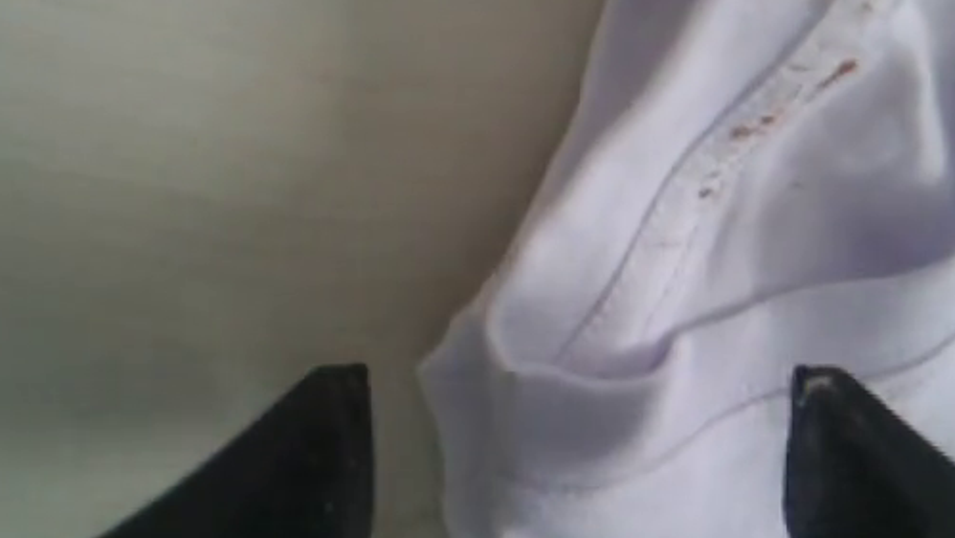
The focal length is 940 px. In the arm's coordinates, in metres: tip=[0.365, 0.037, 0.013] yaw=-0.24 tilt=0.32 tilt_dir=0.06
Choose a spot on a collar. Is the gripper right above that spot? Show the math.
Collar: at (810, 75)
Spot straight below the gripper: (549, 370)
Offset right in the picture ≈ 0.039 m
Offset up in the picture ≈ 0.042 m
Picture right, in the arm's axes = (cos(yaw), sin(yaw)) = (cos(-0.24), sin(-0.24)) = (0.971, -0.238)
Picture up, in the arm's axes = (-sin(yaw), cos(yaw)) = (0.238, 0.971)
Move = offset right · picture right + offset up · picture up = 0.039 · (0.971, -0.238) + 0.042 · (0.238, 0.971) = (0.048, 0.032) m
Target = tip + move = (0.365, 0.037) + (0.048, 0.032) = (0.413, 0.069) m
Distance to move = √(0.048² + 0.032²) = 0.058 m
Lined up (within 0.02 m)? 0.058 ≥ 0.02, so no
